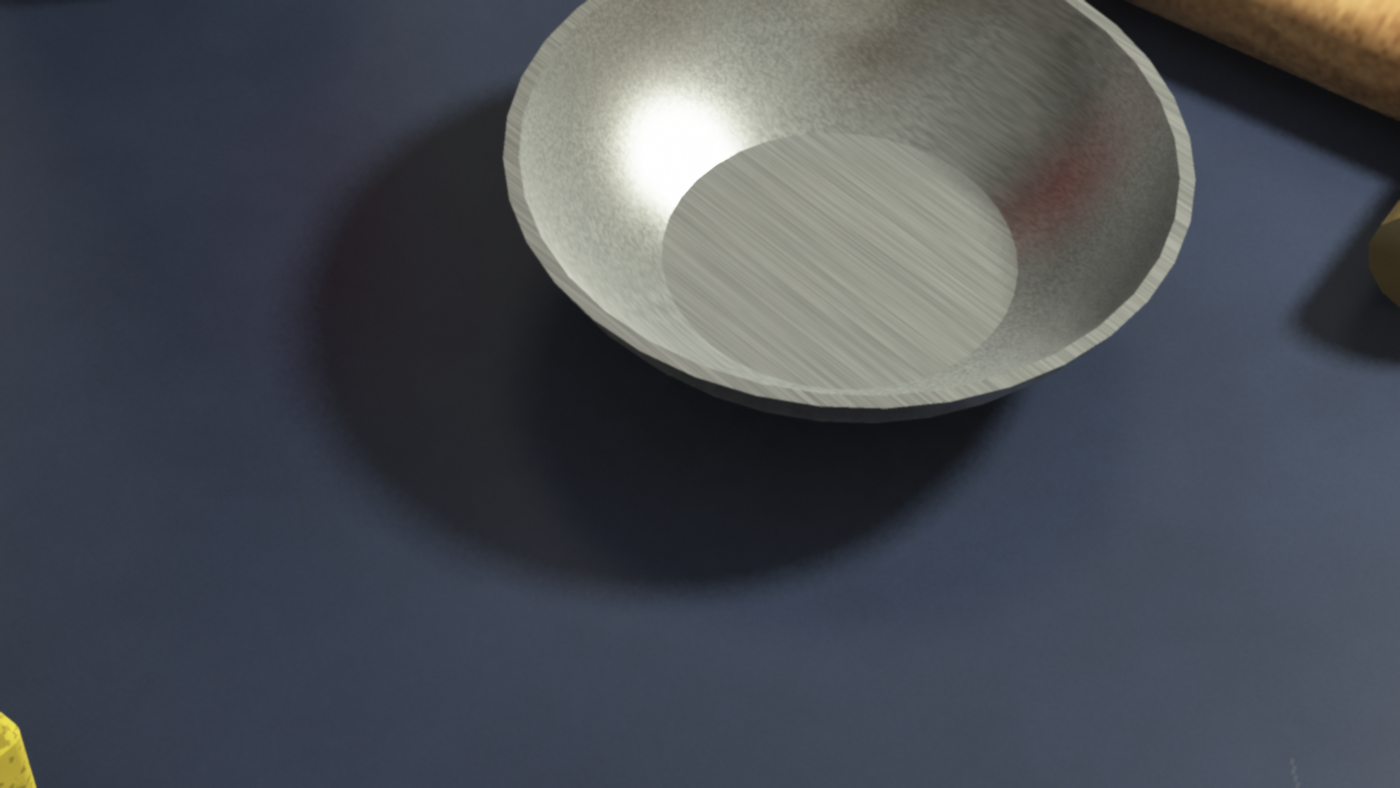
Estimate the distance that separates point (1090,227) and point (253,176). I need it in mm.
174 mm
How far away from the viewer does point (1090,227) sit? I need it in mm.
549 mm
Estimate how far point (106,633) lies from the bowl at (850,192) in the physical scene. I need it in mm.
178 mm
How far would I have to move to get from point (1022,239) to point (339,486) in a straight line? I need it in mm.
148 mm
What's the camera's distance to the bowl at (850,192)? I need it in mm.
568 mm
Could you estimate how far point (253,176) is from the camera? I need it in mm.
573 mm
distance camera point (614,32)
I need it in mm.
563 mm
